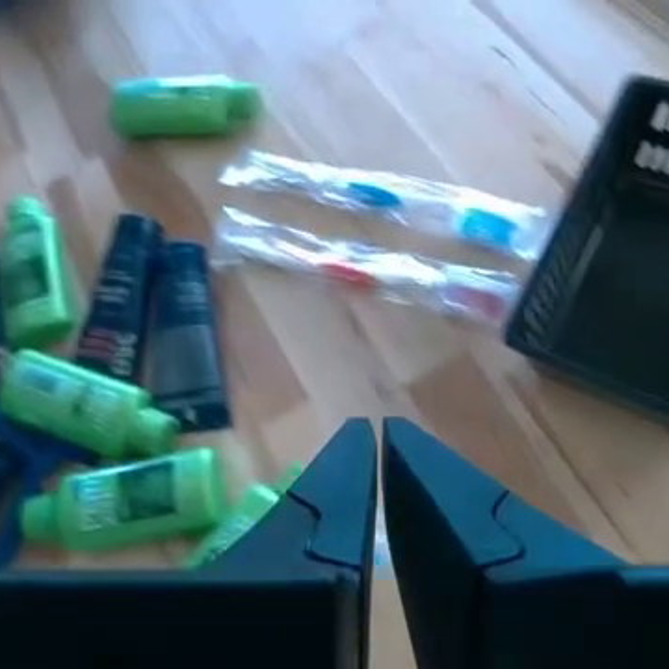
Input: To help a person at the camera spot the dark blue shave butter tube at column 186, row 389, should I tell them it's left or right of the bright green little bottle at column 32, row 259?
Output: Right.
Input: Suppose the planner flips the frame vertically. Which side, right or left, holds the dark blue shave butter tube?
Output: Left.
Input: Which side should I shove the bright green little bottle at column 32, row 259 from, left or right, so it slides out of the frame across the closer side edge?
Output: Right.
